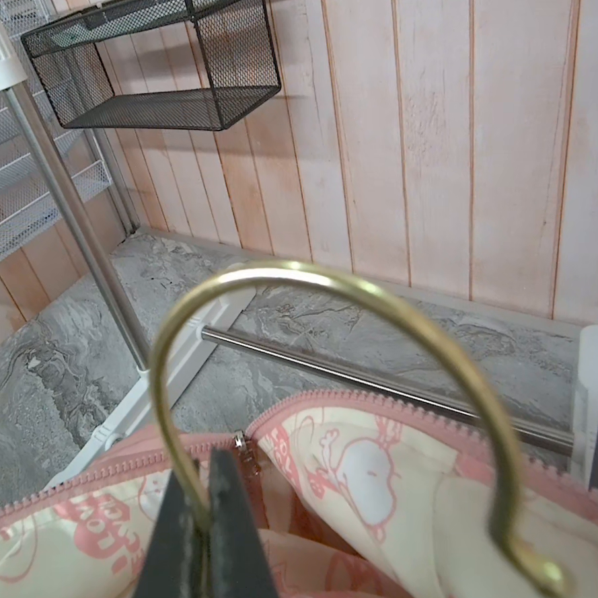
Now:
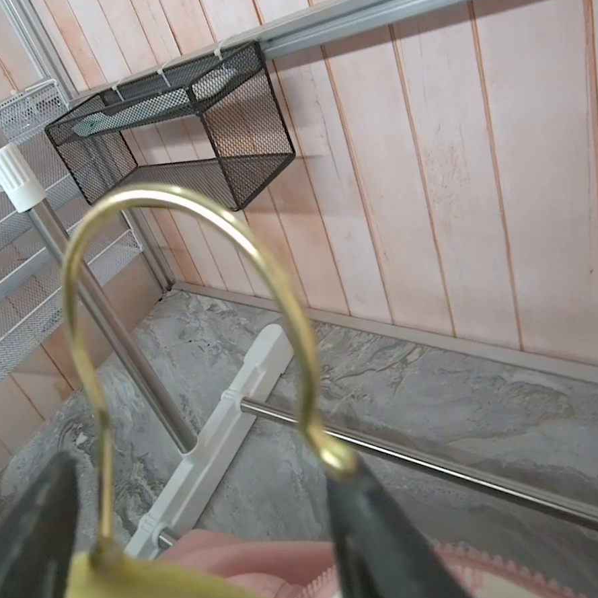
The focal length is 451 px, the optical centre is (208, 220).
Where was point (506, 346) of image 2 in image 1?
[456, 296]
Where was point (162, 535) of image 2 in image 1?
[114, 444]
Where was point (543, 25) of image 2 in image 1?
out of view
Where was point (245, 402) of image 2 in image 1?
[206, 330]
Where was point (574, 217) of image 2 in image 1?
[537, 169]
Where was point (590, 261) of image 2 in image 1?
[546, 212]
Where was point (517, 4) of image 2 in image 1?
out of view
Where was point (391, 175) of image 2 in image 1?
[371, 119]
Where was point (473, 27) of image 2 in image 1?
out of view
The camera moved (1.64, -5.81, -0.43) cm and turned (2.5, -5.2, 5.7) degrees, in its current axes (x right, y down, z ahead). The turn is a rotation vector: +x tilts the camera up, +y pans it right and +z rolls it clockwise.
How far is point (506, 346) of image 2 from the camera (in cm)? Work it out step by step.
In image 1: (456, 296)
Lens distortion: small, but non-square pixels can throw off triangulation
Depth by eye ≈ 50.9 cm
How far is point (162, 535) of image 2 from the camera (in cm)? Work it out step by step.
In image 1: (114, 444)
Lens distortion: small, but non-square pixels can throw off triangulation
Depth by eye ≈ 44.8 cm
